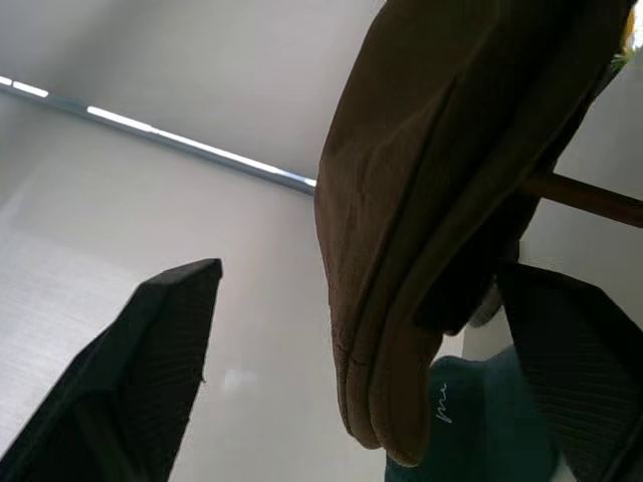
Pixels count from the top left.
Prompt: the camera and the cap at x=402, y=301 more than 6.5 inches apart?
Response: Nope.

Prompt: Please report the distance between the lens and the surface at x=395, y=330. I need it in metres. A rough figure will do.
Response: 0.08 metres.

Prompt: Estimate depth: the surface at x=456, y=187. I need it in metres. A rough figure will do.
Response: 0.07 metres.

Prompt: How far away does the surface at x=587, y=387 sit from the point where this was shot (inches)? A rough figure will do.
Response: 3 inches.

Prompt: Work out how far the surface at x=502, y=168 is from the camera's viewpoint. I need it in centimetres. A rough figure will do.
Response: 7 centimetres.

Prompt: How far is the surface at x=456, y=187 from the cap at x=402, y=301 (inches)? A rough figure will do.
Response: 1 inch.

